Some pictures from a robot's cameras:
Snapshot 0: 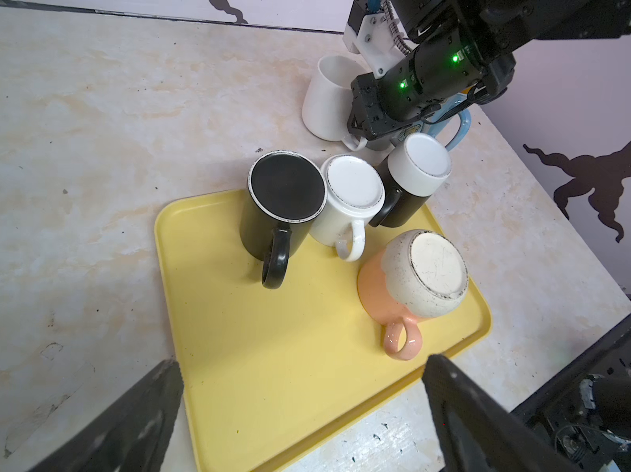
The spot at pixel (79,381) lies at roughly 22.2 centimetres from the camera.
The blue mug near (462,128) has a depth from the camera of 41.0 centimetres.
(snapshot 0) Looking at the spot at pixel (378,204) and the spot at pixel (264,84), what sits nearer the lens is the spot at pixel (378,204).
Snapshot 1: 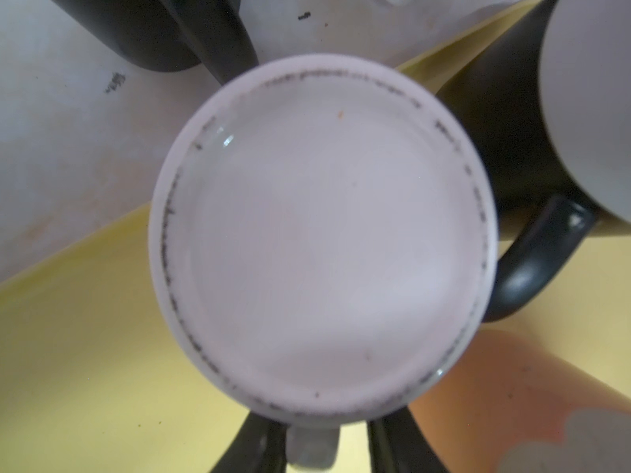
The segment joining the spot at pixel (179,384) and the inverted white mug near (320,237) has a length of 12.8 centimetres.
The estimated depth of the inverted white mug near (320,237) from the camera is 6.2 centimetres.
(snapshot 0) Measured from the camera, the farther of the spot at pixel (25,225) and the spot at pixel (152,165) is the spot at pixel (152,165).
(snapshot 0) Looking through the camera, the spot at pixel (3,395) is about 20.4 centimetres away.
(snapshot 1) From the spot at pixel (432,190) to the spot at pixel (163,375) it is 15.3 centimetres.
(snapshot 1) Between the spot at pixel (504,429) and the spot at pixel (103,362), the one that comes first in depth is the spot at pixel (504,429).
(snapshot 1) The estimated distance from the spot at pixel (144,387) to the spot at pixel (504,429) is 16.0 centimetres.
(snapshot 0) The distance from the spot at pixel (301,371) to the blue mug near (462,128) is 39.5 centimetres.
